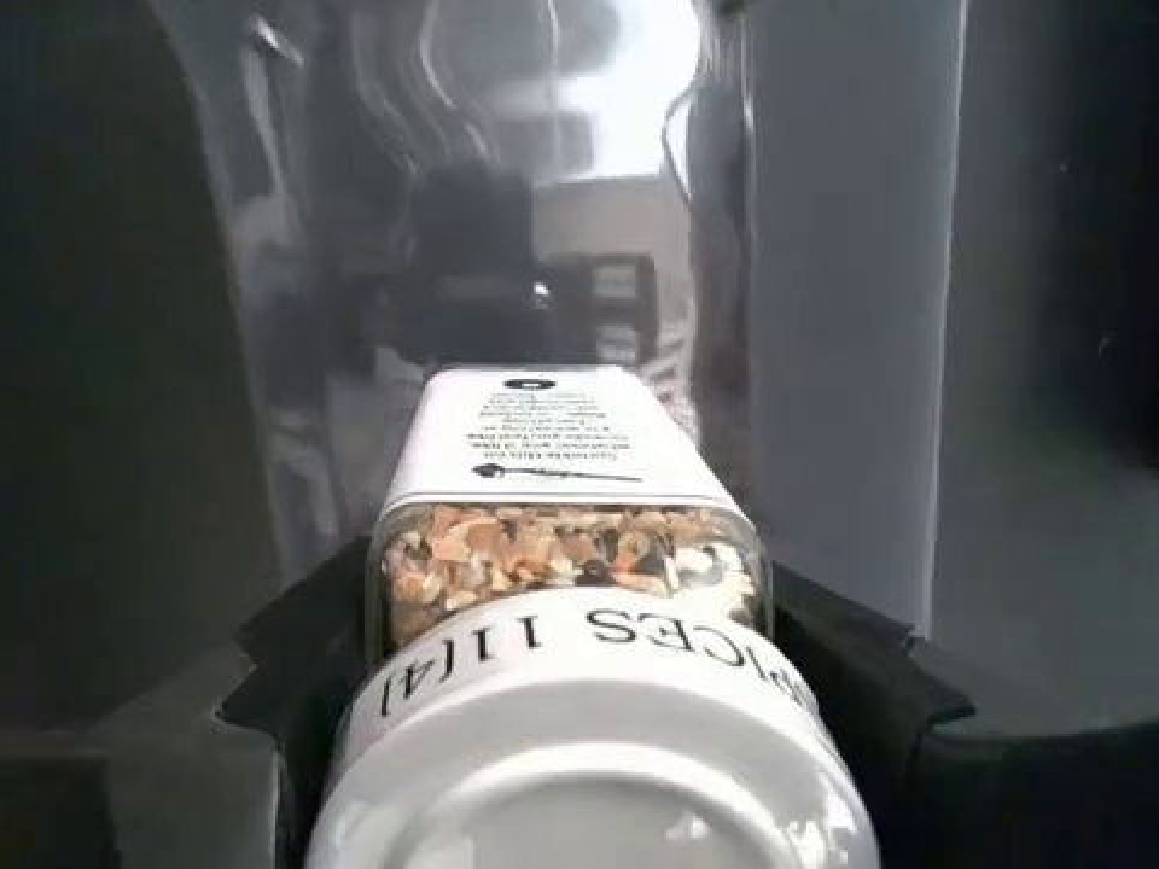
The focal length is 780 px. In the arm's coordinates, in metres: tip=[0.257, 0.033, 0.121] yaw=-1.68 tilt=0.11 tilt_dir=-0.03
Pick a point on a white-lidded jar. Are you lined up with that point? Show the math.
White-lidded jar: pixel (571, 633)
Going straight down, the gripper lands at: (545, 568)
Offset right in the image ≈ -0.002 m
Offset up in the image ≈ 0.013 m (measured in the arm's xy plane; from this camera angle, the point appears below the landing spot)
Image right, in the arm's axes = (cos(yaw), sin(yaw)) = (cos(-1.68), sin(-1.68)) = (-0.109, -0.994)
Image up, in the arm's axes = (-sin(yaw), cos(yaw)) = (0.994, -0.109)
Move = offset right × image right + offset up × image up = -0.002 × (-0.109, -0.994) + 0.013 × (0.994, -0.109) = (0.013, 0.001) m
New position = tip + move = (0.257, 0.033) + (0.013, 0.001) = (0.270, 0.034) m
Distance to move = √(0.013² + 0.001²) = 0.013 m
Lined up (within 0.02 m)? 0.013 < 0.02, so yes
